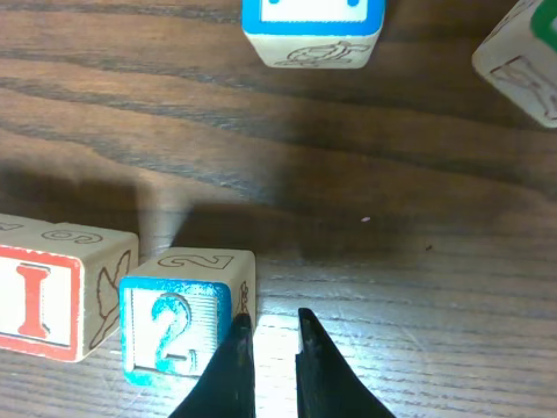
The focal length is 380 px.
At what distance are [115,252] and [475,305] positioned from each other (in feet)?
0.352

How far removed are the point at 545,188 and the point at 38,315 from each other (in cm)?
14.2

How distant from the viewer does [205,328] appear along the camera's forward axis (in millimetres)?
90

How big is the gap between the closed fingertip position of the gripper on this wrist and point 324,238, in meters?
0.037

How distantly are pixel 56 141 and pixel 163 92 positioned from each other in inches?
1.61

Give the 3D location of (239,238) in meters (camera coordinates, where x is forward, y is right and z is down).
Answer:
(0.119, -0.012, 0.009)

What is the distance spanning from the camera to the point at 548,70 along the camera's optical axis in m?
0.081

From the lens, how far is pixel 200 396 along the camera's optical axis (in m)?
0.060

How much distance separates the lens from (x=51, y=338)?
0.098m

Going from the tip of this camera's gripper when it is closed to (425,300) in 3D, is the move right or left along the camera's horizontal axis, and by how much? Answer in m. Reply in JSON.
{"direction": "right", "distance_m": 0.048}

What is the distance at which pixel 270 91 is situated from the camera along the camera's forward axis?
11.1 cm

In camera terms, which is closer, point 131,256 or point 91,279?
point 91,279

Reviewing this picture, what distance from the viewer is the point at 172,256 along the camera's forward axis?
0.110 m

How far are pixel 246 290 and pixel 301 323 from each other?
0.026 metres

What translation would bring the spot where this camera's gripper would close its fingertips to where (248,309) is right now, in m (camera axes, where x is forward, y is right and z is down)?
(0.016, -0.005, -0.005)

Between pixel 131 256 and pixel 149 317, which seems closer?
pixel 149 317

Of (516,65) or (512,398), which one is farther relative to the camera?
(512,398)

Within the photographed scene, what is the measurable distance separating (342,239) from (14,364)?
13.0 cm

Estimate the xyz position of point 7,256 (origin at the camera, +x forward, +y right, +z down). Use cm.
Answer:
(9.6, -7.2, 1.2)

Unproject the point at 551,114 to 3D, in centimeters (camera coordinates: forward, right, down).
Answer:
(9.5, 6.8, -2.4)

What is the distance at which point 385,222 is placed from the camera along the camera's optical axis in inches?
4.44

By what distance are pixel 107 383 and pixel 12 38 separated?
122 mm

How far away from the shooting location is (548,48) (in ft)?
0.246

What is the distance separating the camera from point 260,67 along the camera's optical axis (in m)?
0.111

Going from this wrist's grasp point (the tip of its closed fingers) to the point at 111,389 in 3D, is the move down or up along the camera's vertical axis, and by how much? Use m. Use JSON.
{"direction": "down", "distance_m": 0.031}
